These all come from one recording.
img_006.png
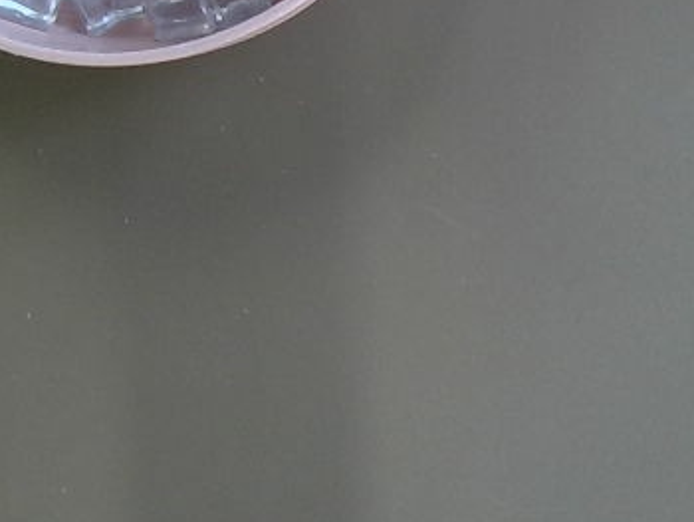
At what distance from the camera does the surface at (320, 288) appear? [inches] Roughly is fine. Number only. 14
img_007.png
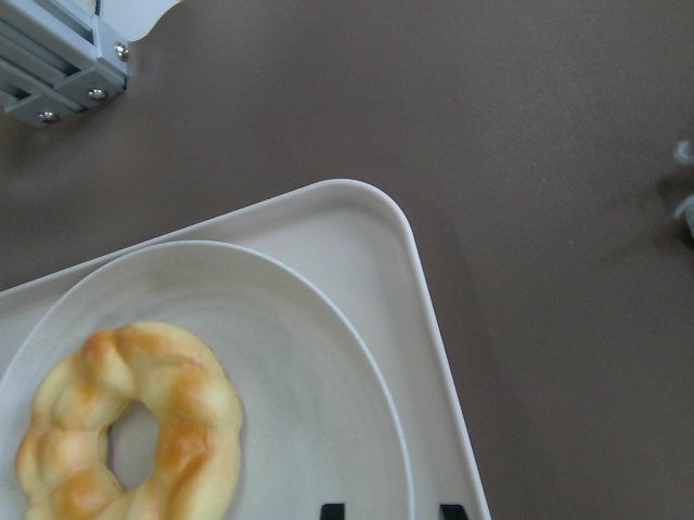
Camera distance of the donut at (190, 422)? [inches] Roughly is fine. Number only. 8
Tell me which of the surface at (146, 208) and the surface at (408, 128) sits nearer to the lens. surface at (408, 128)
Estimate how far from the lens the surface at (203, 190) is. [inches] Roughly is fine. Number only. 10
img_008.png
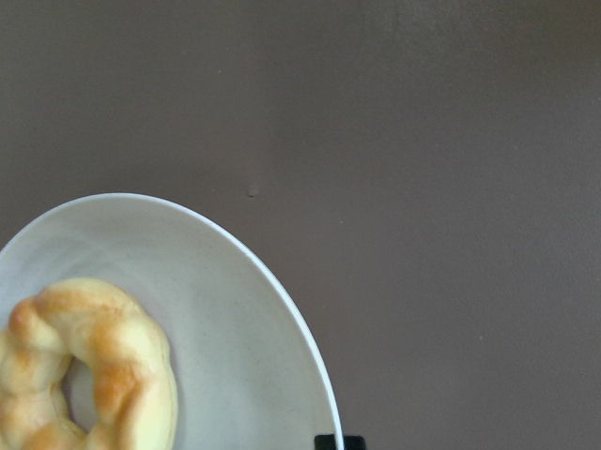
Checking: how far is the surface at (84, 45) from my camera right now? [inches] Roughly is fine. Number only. 9
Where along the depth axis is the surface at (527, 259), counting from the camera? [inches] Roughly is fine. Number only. 7
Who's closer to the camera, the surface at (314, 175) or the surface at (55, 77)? surface at (314, 175)
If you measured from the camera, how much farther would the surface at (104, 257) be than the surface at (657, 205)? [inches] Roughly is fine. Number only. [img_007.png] 2
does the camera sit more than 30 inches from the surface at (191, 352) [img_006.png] no
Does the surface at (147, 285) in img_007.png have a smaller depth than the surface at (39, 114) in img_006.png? yes
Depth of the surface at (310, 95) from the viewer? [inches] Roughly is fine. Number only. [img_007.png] 10
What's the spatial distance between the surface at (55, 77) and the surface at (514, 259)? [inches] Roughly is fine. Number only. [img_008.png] 10
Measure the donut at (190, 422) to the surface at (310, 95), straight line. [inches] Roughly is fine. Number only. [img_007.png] 6
